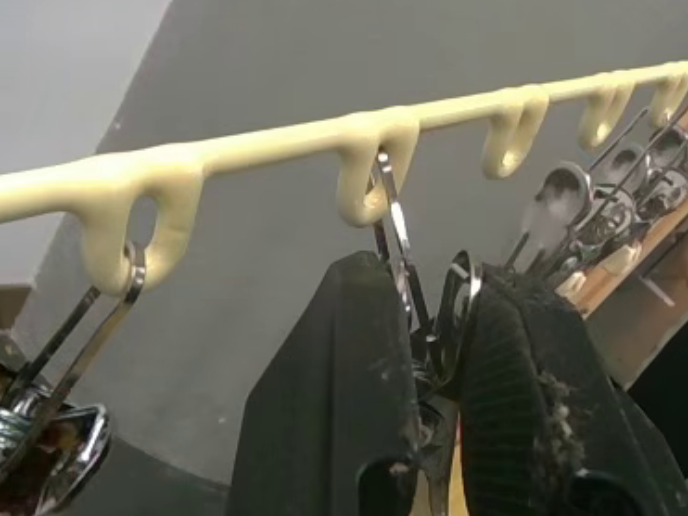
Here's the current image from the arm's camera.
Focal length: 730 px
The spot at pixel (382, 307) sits 80 millimetres from the camera.
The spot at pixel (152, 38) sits 1009 millimetres from the camera.
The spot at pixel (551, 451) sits 66 millimetres from the camera.
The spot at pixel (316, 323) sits 80 millimetres from the camera.
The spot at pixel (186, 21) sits 992 millimetres from the camera.
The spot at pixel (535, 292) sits 85 millimetres from the camera.
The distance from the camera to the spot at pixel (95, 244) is 87 millimetres.
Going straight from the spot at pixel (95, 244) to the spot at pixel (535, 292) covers 53 millimetres.
